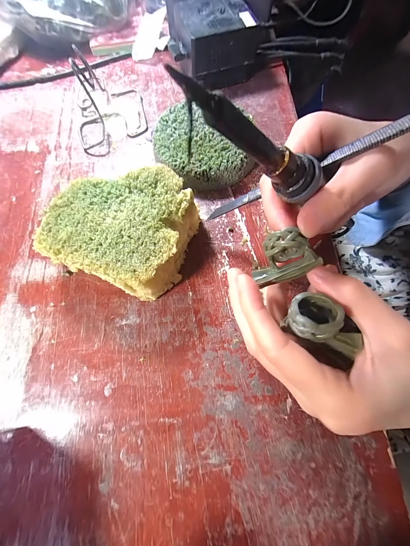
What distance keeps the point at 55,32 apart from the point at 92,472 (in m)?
0.465

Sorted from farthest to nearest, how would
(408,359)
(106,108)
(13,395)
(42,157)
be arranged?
(106,108) → (42,157) → (13,395) → (408,359)

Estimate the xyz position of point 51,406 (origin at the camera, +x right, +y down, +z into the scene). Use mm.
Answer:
(-110, 96, 147)

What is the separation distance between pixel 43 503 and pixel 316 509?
17.1cm

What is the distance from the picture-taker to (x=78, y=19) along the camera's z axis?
9.79 inches

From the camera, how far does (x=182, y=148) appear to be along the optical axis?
0.193 metres

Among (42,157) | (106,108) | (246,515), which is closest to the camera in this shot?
(246,515)

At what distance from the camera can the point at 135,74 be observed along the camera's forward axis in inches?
10.41

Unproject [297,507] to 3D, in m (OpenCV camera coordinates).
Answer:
(0.057, 0.145, 0.126)

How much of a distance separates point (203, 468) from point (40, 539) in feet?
0.345

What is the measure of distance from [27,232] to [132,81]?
0.229 meters

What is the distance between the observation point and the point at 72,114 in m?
0.244

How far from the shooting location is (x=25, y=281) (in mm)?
177

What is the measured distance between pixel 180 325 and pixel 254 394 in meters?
0.072

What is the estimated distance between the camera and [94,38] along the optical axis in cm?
26.9

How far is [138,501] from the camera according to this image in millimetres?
128

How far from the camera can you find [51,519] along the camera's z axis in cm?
12.7

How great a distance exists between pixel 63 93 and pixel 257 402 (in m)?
0.397

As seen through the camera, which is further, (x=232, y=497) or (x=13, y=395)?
(x=13, y=395)

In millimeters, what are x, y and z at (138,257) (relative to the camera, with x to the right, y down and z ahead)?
(-44, -10, 137)

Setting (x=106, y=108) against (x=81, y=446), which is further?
(x=106, y=108)

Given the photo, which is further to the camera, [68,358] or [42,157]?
[42,157]

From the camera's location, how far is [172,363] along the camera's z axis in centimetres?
15.4
